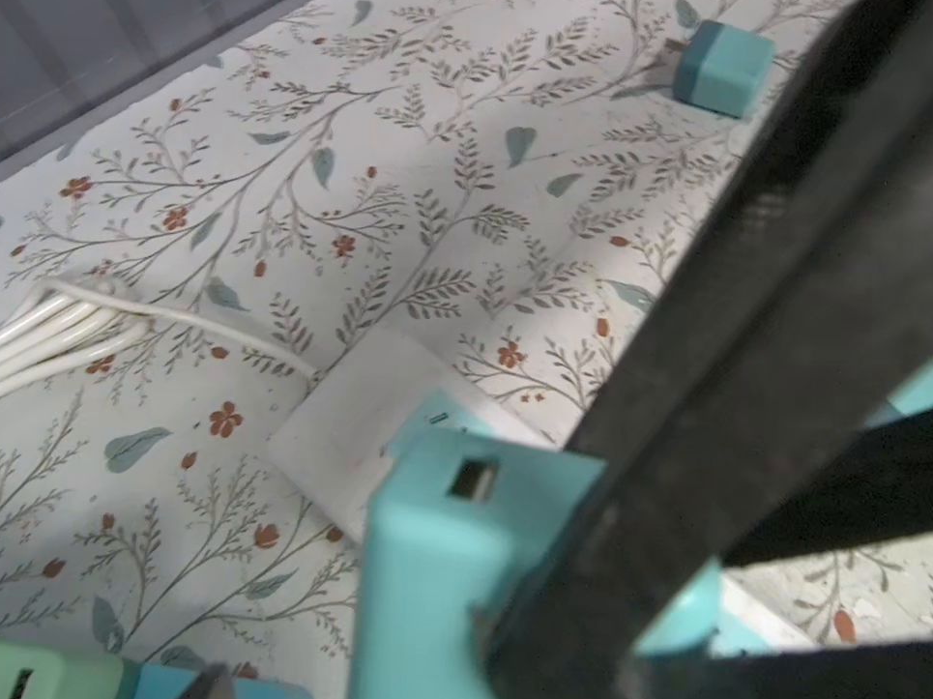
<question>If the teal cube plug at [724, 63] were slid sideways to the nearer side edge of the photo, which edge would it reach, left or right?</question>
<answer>right</answer>
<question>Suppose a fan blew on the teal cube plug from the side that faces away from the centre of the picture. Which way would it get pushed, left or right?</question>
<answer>left</answer>
